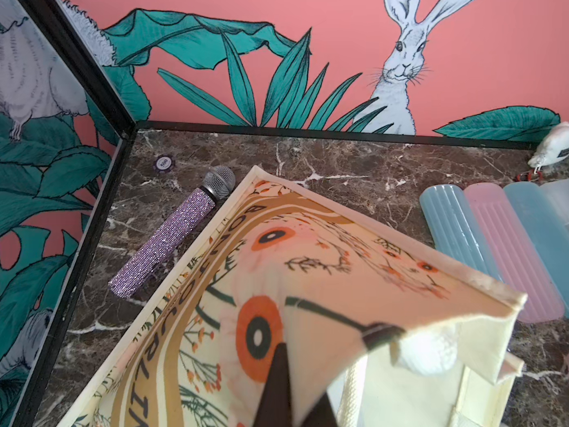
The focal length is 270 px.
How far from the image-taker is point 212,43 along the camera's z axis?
43.2cm

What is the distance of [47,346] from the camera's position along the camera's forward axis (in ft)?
1.453

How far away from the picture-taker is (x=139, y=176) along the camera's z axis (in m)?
0.513

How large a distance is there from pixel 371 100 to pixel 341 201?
19.3 cm

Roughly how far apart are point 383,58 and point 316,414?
494mm

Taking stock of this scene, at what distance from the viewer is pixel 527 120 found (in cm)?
52.8

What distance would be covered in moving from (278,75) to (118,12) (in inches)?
9.84

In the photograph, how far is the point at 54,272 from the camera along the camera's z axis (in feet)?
1.508

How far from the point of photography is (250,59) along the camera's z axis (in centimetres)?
45.2

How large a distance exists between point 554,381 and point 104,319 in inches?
25.26

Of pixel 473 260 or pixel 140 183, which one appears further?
pixel 140 183

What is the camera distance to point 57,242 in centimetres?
46.0

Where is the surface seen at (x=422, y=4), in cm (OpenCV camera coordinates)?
(19.3, -27.5, 36.7)

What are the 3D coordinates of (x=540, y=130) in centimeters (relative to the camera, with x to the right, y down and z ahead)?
(53.3, -16.2, 54.5)

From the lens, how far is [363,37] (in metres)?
0.410

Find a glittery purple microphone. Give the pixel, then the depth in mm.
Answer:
(168, 238), 431 mm

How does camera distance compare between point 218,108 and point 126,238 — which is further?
point 218,108

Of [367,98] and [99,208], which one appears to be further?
[99,208]
